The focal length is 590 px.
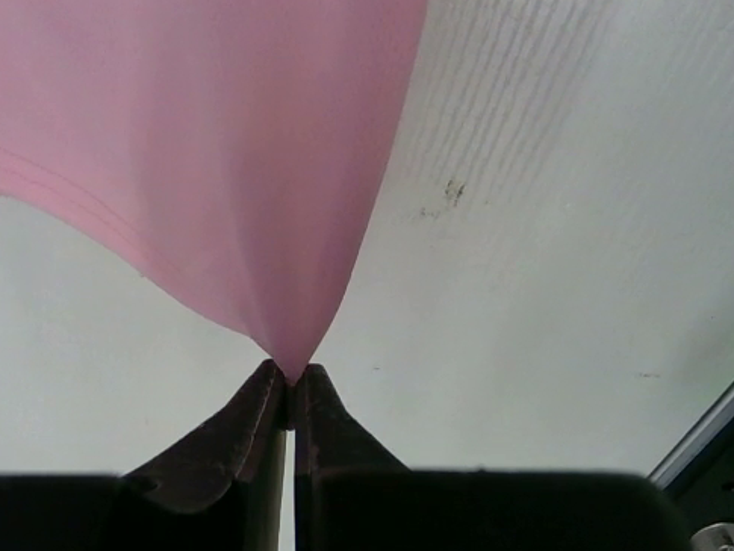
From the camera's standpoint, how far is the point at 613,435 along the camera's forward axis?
0.884 ft

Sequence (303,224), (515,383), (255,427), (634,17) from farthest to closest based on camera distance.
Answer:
(515,383), (303,224), (634,17), (255,427)

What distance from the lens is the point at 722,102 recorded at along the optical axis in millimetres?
185

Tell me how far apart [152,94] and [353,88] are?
2.50 inches

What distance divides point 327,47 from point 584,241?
0.109 metres

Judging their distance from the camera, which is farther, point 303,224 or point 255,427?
point 303,224

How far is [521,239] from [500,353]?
5.3cm

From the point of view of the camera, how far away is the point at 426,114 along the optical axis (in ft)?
0.615

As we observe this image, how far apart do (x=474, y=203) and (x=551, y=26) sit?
0.189ft

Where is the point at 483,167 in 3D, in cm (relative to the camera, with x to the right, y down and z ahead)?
(3.7, -3.5, 19.7)

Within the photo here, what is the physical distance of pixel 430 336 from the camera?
239mm

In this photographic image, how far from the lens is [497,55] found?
17.7 centimetres

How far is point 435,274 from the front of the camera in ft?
0.727

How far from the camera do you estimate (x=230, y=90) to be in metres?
0.182

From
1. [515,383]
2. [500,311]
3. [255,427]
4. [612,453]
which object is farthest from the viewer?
[612,453]

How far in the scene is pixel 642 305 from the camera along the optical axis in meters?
0.228

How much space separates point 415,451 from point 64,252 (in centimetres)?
17.8

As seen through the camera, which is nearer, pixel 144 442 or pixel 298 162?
pixel 298 162

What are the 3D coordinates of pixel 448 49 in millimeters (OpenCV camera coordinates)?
(23, -65, 177)

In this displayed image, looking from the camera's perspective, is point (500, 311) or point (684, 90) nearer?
point (684, 90)

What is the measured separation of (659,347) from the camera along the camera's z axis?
239 millimetres

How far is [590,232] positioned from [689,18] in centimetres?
6.8

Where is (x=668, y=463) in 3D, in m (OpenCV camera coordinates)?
(0.140, 0.088, 0.281)
